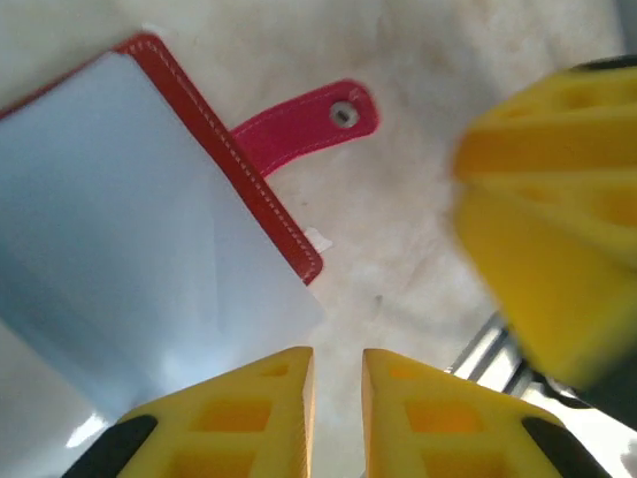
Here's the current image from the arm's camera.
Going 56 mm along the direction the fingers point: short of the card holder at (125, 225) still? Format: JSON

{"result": false}

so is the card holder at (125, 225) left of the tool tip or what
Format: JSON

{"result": true}

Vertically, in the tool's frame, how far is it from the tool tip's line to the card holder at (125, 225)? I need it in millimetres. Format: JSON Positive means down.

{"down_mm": -10}

